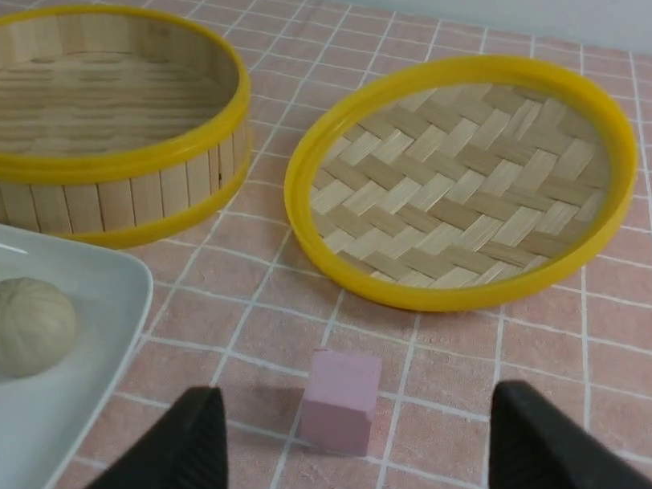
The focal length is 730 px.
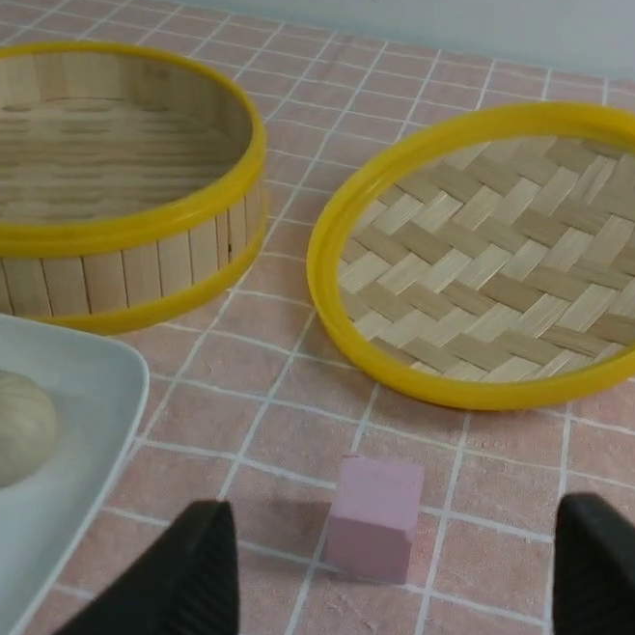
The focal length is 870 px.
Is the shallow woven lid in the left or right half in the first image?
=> right
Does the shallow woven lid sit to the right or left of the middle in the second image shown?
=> right
